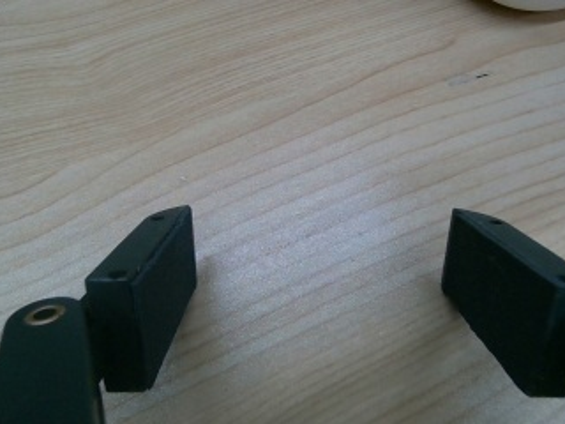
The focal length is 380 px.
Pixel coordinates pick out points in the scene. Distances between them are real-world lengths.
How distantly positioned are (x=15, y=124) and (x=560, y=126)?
0.193m

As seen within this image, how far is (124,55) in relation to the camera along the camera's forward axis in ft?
0.498

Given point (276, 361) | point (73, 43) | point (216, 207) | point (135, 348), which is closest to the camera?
point (135, 348)

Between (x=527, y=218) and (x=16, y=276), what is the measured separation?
151mm

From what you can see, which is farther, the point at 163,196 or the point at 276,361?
the point at 163,196

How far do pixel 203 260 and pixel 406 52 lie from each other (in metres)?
0.114

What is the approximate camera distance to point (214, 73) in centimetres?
14.7

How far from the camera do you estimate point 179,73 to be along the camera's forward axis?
0.482ft

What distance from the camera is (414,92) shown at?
14.2cm

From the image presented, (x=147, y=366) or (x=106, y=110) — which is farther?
(x=106, y=110)

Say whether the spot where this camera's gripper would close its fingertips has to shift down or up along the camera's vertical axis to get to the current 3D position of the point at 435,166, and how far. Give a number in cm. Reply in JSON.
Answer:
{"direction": "up", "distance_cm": 2.2}

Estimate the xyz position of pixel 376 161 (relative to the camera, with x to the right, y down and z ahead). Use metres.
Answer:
(0.031, -0.017, 0.127)

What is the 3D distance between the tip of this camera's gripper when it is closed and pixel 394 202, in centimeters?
2.8

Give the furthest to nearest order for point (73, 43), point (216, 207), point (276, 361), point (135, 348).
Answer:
1. point (73, 43)
2. point (216, 207)
3. point (276, 361)
4. point (135, 348)

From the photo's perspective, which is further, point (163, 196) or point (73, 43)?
point (73, 43)

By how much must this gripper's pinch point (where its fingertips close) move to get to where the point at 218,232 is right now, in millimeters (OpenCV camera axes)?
(-29, -1, 2)

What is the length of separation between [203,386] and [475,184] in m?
0.101

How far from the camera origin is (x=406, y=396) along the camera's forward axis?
9.3 centimetres

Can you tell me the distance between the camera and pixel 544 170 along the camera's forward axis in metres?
0.125

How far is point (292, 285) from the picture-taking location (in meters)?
0.107

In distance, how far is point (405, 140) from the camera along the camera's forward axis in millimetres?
131

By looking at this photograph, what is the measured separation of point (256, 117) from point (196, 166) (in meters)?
0.029

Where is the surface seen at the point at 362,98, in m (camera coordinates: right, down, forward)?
(0.030, -0.042, 0.141)

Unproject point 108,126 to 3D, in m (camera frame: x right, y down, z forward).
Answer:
(-0.061, -0.030, 0.134)

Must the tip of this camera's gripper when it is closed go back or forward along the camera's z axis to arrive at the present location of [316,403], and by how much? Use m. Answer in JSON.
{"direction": "back", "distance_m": 0.021}

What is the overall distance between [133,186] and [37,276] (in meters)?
0.037

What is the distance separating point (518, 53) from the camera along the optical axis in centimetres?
15.2
